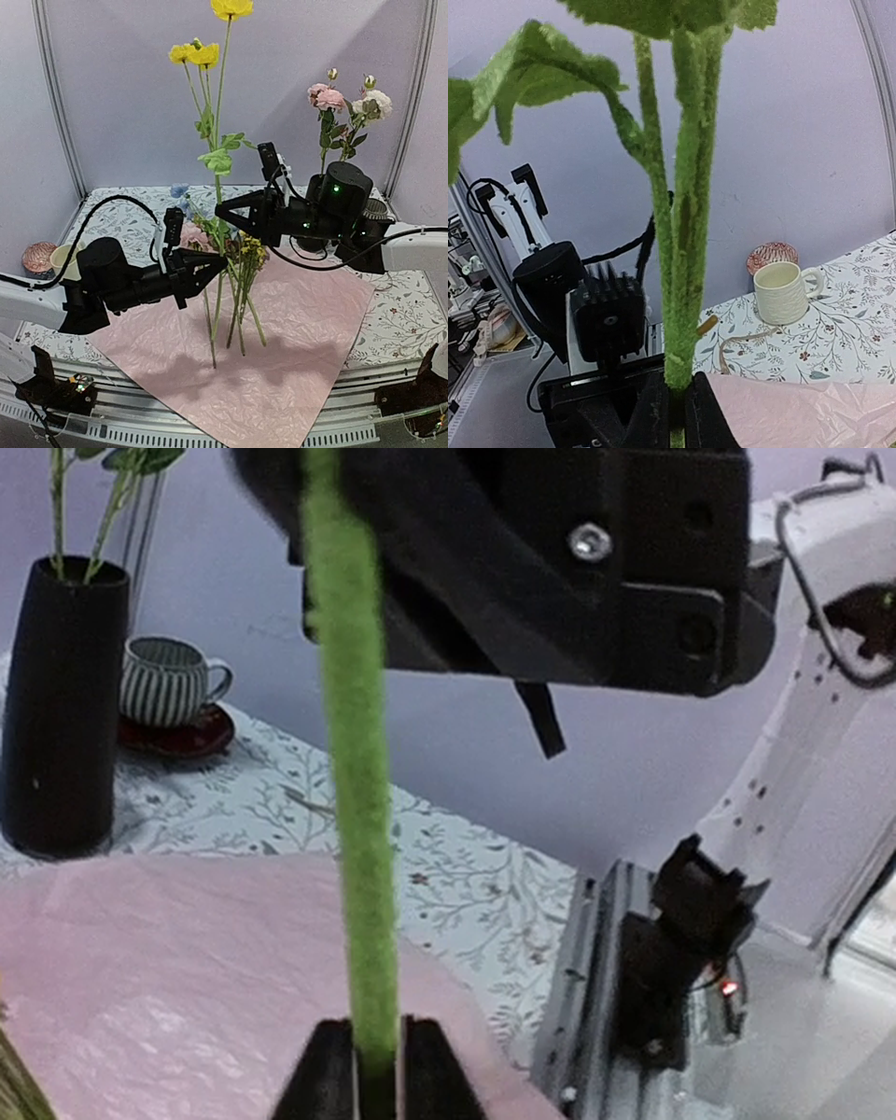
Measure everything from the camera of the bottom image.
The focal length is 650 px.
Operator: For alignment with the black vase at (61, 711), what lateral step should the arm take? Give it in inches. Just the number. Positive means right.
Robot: -8.4
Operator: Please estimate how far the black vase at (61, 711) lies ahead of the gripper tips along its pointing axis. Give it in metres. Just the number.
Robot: 0.302
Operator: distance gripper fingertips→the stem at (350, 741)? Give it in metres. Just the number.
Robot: 0.054
